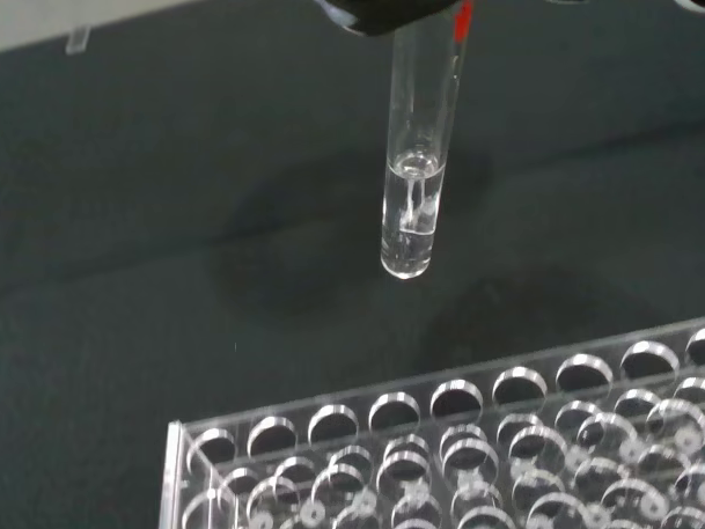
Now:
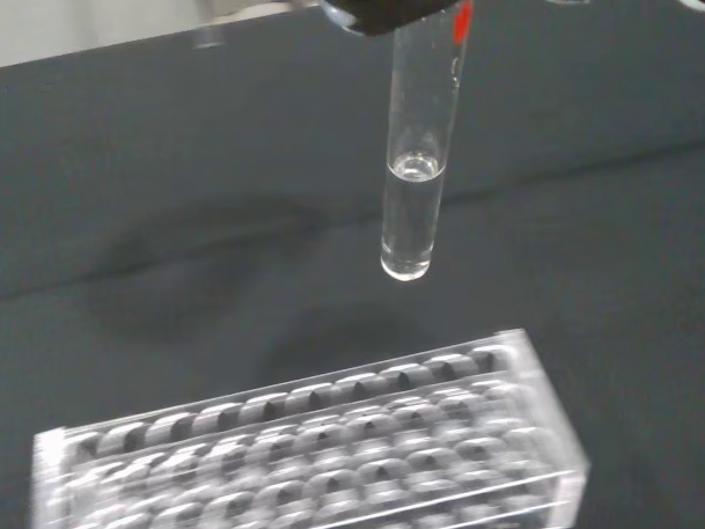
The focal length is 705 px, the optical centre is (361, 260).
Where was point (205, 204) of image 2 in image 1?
[335, 159]
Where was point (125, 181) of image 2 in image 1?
[243, 137]
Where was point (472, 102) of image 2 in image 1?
[656, 27]
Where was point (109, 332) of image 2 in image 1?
[232, 307]
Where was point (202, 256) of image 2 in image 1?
[335, 218]
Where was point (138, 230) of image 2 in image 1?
[260, 191]
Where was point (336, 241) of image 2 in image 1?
[498, 196]
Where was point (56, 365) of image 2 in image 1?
[173, 345]
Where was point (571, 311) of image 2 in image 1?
out of view
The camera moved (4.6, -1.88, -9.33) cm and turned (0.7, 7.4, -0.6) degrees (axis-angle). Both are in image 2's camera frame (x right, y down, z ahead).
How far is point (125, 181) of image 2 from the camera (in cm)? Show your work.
Same point in image 1: (243, 137)
Lens distortion: small
Without the rotation = (243, 137) rotated by (-0.7, -7.4, 0.6) degrees = (148, 140)
Shift in y = 140 - 181 = -41 px
Pixels from centre = 140 - 260 = -120 px
Depth = (focal length * move down - pixels from centre * move ahead) / shift = (705 * (-1.88) - (-120) * (-9.33)) / (-41) = (-1325.4 - 1119.6) / (-41) = -2445 / (-41) = 59.6 cm
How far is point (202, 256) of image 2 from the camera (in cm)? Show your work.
Same point in image 1: (335, 218)
Lens distortion: small
Without the rotation = (335, 218) rotated by (-0.7, -7.4, 0.6) degrees = (243, 225)
Shift in x = 243 - 202 = 41 px
Pixels from centre = 243 - 361 = -118 px
Depth = (focal length * move right - pixels from centre * move ahead) / shift = (705 * 4.6 - (-118) * (-9.33)) / 41 = (3243 - 1100.94) / 41 = 2142.06 / 41 = 52.2 cm
